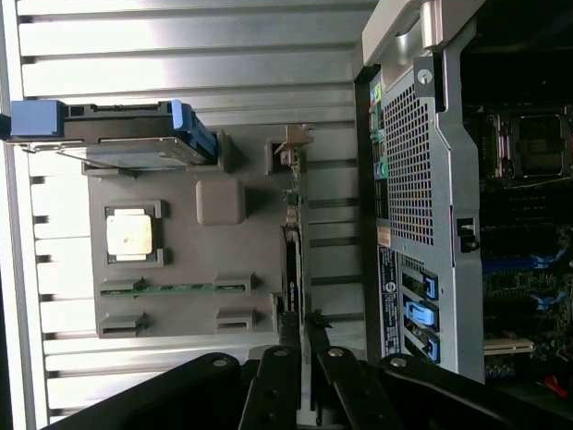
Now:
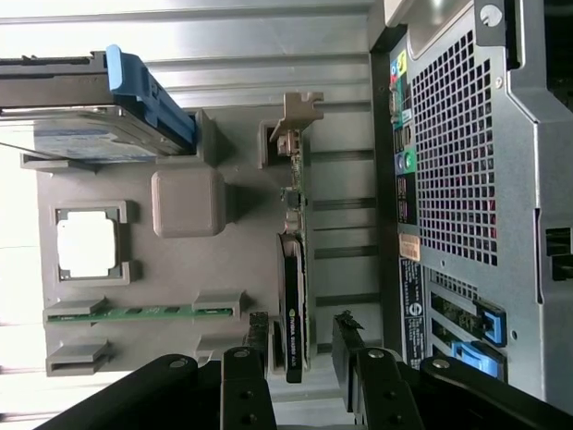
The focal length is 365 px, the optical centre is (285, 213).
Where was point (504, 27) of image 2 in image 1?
[433, 84]
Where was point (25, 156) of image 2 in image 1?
[85, 165]
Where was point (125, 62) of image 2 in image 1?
[183, 110]
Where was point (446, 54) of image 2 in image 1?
[404, 93]
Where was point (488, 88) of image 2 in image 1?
[427, 122]
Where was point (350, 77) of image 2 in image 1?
[338, 100]
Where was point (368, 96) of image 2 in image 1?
[352, 116]
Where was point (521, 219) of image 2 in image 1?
[444, 213]
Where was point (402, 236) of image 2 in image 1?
[379, 228]
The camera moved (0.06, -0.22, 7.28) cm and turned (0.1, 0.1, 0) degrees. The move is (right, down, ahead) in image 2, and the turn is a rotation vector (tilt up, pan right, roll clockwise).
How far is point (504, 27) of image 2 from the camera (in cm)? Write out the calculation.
Same point in image 1: (433, 84)
Lens distortion: small
With the camera's turn undone = (433, 84) rotated by (-0.1, -0.1, 0) degrees = (432, 85)
Shift in x = 432 - 504 = -72 px
Pixels from centre = 432 - 285 = 147 px
Depth = (focal length × move right - pixels from centre × move ahead) / shift = (365 × 0.06 - 147 × 7.28) / (-72) = (21.9 - 1070.16) / (-72) = -1048.26 / (-72) = 14.6 cm
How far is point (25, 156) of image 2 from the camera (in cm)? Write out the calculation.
Same point in image 1: (85, 165)
Lens distortion: small
With the camera's turn undone = (85, 165) rotated by (-0.1, -0.1, 0) degrees = (84, 166)
Shift in x = 84 - 25 = 59 px
Pixels from centre = 84 - 285 = -201 px
Depth = (focal length × move right - pixels from centre × move ahead) / shift = (365 × 0.06 - (-201) × 7.28) / 59 = (21.9 - (-1463.28)) / 59 = 1485.18 / 59 = 25.2 cm
